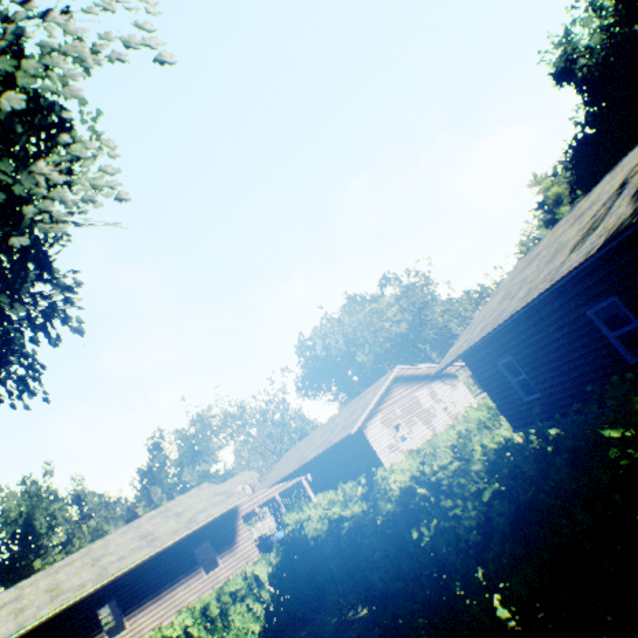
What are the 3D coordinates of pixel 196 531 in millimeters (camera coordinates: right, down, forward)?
(-6601, 11477, 22642)

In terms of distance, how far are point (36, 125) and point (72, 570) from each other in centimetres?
2170

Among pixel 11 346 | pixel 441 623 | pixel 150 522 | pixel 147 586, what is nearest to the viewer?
pixel 441 623

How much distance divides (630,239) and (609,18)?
5896 cm

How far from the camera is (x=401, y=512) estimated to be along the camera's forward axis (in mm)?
5683

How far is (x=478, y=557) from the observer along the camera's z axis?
15.5 ft

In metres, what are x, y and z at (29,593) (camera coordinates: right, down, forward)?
(-14.35, 13.62, 20.16)

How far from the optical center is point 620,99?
4726 cm

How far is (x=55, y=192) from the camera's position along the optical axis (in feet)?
32.4

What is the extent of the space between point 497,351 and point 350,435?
14908mm

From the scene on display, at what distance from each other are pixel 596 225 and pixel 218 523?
72.1 feet

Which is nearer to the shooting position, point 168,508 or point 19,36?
point 19,36

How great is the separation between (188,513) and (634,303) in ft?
74.4

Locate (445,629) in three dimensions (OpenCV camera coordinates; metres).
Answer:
(1.87, 4.65, 6.47)

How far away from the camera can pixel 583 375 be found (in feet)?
41.7

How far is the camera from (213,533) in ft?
75.3

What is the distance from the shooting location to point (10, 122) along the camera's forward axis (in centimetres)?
705

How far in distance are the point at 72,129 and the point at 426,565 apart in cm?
1296

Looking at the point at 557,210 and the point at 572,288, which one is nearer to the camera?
the point at 572,288

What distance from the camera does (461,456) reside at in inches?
172

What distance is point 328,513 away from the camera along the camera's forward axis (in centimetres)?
897

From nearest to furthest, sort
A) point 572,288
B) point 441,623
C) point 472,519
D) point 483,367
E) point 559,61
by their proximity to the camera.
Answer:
point 472,519, point 441,623, point 572,288, point 483,367, point 559,61

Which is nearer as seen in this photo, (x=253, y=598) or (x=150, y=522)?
(x=253, y=598)
